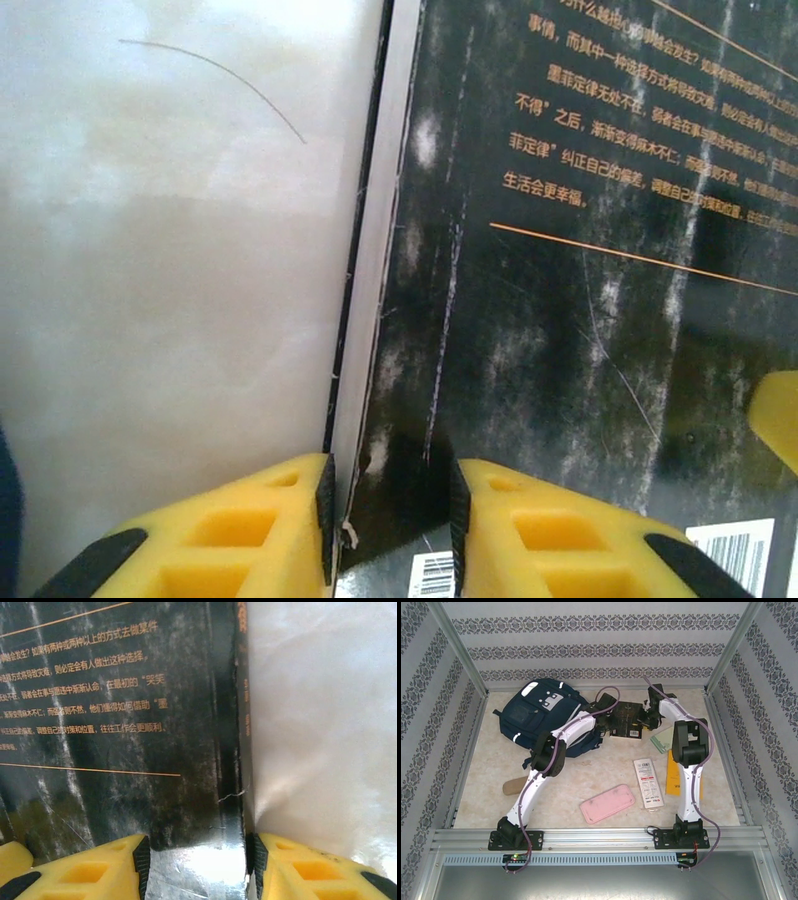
| the book at (561, 313) side-to-side offset from the jaws | Right: 3.4 centimeters |
| the book at (561, 313) forward offset from fingertips along the gripper's pointing direction | 2.1 centimeters |
| Wrist camera up/down from the gripper axis toward the book at (561, 313) | Up |
